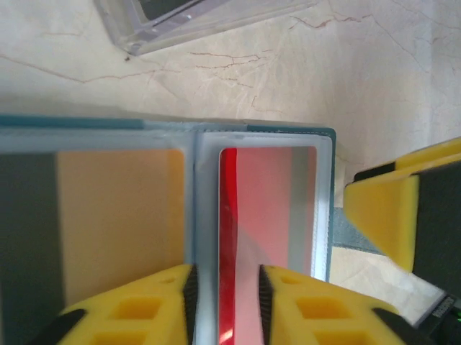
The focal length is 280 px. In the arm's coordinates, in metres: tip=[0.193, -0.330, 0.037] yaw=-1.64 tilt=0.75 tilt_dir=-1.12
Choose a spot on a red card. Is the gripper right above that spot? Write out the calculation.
Red card: pixel (229, 215)
Going straight down, the gripper lands at: (213, 271)
Error right in the picture: about 0.007 m
Error up in the picture: about 0.019 m
Picture right, in the arm's axes = (cos(yaw), sin(yaw)) = (cos(-1.64), sin(-1.64)) = (-0.069, -0.998)
Picture up, in the arm's axes = (-sin(yaw), cos(yaw)) = (0.998, -0.069)
Move = error right * picture right + error up * picture up = 0.007 * (-0.069, -0.998) + 0.019 * (0.998, -0.069) = (0.018, -0.008) m
Goal = tip + move = (0.193, -0.330) + (0.018, -0.008) = (0.211, -0.338) m
Distance to move = sqrt(0.018^2 + (-0.008)^2) = 0.01970 m
Lined up (within 0.02 m)? 0.01970 < 0.02, so yes
